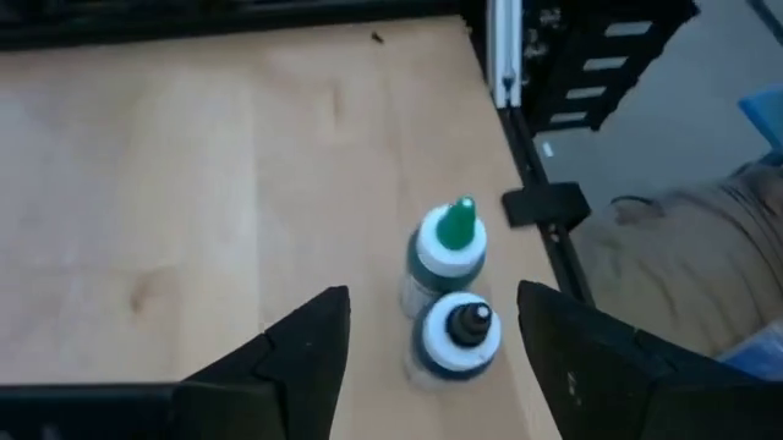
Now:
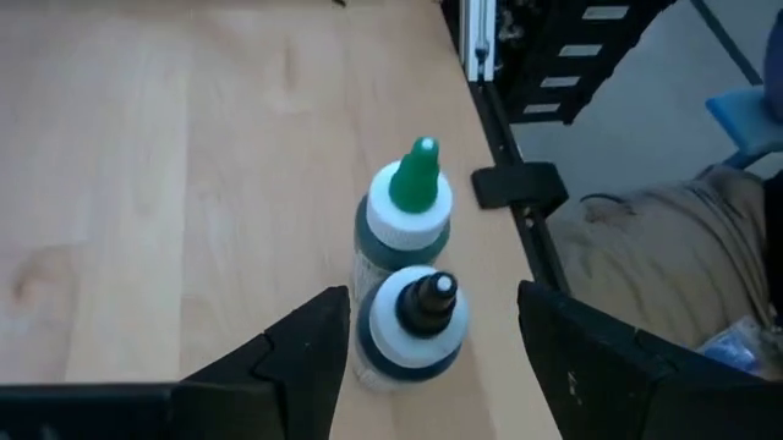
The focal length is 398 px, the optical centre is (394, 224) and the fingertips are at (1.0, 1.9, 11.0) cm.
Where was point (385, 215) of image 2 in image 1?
[434, 251]
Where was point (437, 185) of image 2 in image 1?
[474, 228]
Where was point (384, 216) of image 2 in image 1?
[433, 252]
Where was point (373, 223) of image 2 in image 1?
[423, 256]
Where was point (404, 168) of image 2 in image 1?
[449, 216]
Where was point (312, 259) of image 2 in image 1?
[364, 276]
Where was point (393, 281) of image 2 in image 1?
[442, 303]
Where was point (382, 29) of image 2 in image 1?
[415, 62]
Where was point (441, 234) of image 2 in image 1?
[477, 263]
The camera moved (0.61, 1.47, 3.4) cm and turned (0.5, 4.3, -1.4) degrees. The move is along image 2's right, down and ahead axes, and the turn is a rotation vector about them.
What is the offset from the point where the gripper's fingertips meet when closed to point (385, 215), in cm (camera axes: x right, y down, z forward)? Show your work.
Match in image 1: (434, 251)
Lens distortion: small
Corrected for the turn = (434, 251) rotated by (-0.5, -4.3, 1.4) degrees = (403, 255)
Disparity in y = 255 − 215 = 40 px
Pixels from centre = 255 − 224 = 31 px
Depth = (focal length × move down − pixels from centre × move ahead) ÷ disparity = (398 × 1.47 − 31 × 3.4) ÷ 40 = (585.06 − 105.4) ÷ 40 = 479.66 ÷ 40 = 12.0 cm
Right of the camera = (x − centre x) × depth ÷ focal length = (385 − 394) × 12.0 ÷ 398 = -0.3 cm
Down from the camera = (y − centre y) × depth ÷ focal length = (215 − 224) × 12.0 ÷ 398 = -0.3 cm
From the fingertips = (right, down, depth) − fingertips = (-0.3, -0.3, 12.0) − (1.0, 1.9, 11.0) = (-1.3, -2.2, 1.0) cm
Would the fingertips close on that exact spot? no
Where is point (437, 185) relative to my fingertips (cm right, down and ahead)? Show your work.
Match in image 1: (474, 228)
Lens distortion: small
Corrected for the turn = (474, 228) rotated by (-0.5, -4.3, 1.4) degrees = (443, 233)
Disparity in y = 233 − 185 = 48 px
Pixels from centre = 233 − 224 = 9 px
Depth = (focal length × move down − pixels from centre × move ahead) ÷ disparity = (398 × 1.47 − 9 × 3.4) ÷ 48 = (585.06 − 30.6) ÷ 48 = 554.46 ÷ 48 = 11.6 cm
Right of the camera = (x − centre x) × depth ÷ focal length = (437 − 394) × 11.6 ÷ 398 = 1.3 cm
Down from the camera = (y − centre y) × depth ÷ focal length = (185 − 224) × 11.6 ÷ 398 = -1.1 cm
From the fingertips = (right, down, depth) − fingertips = (1.3, -1.1, 11.6) − (1.0, 1.9, 11.0) = (0.3, -3.0, 0.6) cm
Would the fingertips close on that exact spot? no
